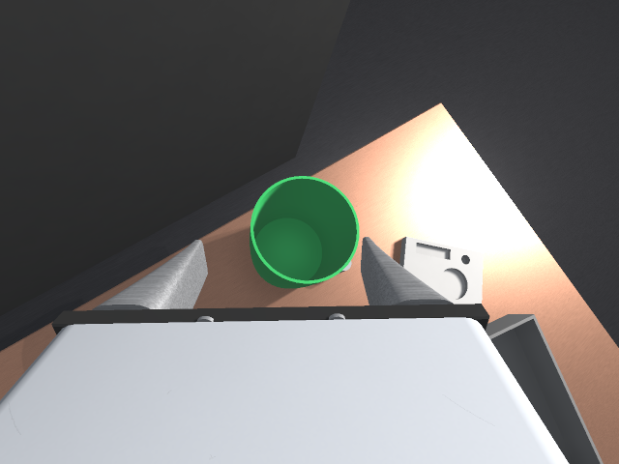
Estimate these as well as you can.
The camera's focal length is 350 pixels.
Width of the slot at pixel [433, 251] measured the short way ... 1.6 cm
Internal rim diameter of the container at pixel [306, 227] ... 10.7 cm
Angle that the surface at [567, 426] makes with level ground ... 90°
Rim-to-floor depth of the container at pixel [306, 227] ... 14.0 cm
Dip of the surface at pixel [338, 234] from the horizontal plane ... 89°
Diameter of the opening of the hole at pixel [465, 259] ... 1.4 cm
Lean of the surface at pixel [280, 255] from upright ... 90°
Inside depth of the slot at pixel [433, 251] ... 0.6 cm
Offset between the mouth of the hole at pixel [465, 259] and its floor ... 1.1 cm
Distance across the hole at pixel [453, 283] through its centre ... 4.7 cm
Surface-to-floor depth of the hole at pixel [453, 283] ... 0.6 cm
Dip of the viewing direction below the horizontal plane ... 73°
